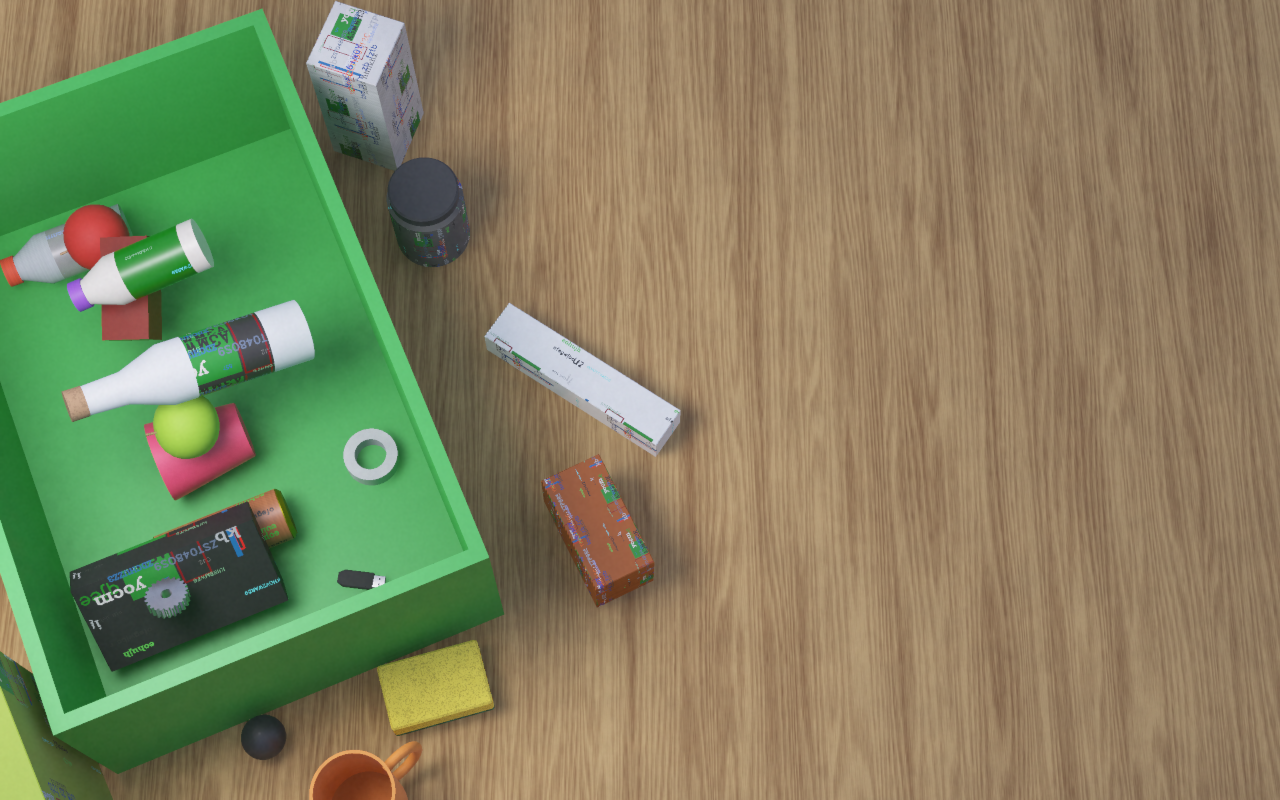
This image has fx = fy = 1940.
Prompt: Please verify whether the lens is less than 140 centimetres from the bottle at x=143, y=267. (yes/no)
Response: no

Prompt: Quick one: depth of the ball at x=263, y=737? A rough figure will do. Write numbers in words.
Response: one hundred eighty-three centimetres

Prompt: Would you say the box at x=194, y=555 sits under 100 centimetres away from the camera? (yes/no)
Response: no

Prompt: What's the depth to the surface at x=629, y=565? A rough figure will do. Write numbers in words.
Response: one hundred eighty-six centimetres

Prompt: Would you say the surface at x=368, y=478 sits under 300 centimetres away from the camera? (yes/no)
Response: yes

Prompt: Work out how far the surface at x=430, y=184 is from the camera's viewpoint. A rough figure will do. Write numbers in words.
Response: one hundred ninety-four centimetres

